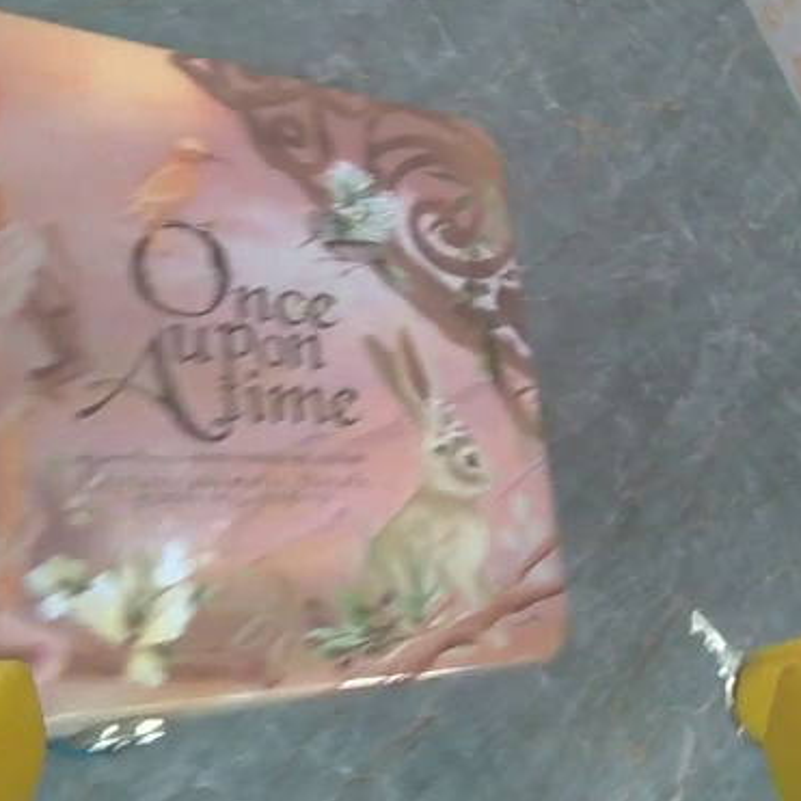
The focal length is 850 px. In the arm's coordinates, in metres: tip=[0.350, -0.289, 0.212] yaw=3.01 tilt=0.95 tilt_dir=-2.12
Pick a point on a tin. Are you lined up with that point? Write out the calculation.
Tin: at (210, 365)
Going straight down, the gripper lands at: (156, 718)
Offset right in the image ≈ 0.006 m
Offset up in the image ≈ 0.085 m
Image right, in the arm's axes = (cos(yaw), sin(yaw)) = (cos(3.01), sin(3.01)) = (-0.991, 0.131)
Image up, in the arm's axes = (-sin(yaw), cos(yaw)) = (-0.131, -0.991)
Move = offset right · image right + offset up · image up = 0.006 · (-0.991, 0.131) + 0.085 · (-0.131, -0.991) = (-0.017, -0.083) m
Target = tip + move = (0.350, -0.289) + (-0.017, -0.083) = (0.333, -0.372) m
Distance to move = √((-0.017)² + (-0.083)²) = 0.085 m
Lined up (within 0.02 m)? 0.085 ≥ 0.02, so no
